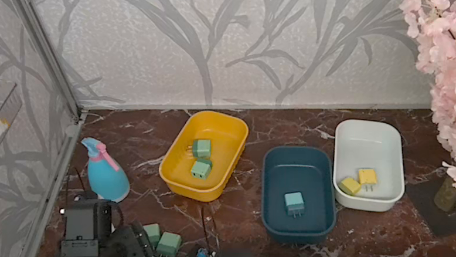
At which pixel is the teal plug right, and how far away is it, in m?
(294, 203), 0.999 m
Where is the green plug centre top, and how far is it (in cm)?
(200, 169), 106.4 cm
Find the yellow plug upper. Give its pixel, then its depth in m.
(368, 178), 1.051 m
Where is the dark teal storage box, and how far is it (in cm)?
(298, 189), 102.0 cm
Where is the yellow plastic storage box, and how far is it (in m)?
(198, 164), 1.080 m
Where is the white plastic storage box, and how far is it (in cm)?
(358, 145), 109.5 cm
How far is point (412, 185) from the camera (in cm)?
107.7
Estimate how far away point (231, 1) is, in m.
1.023
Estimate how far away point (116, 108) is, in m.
1.240
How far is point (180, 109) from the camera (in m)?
1.235
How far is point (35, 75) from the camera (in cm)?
107.9
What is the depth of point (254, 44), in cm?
112.0
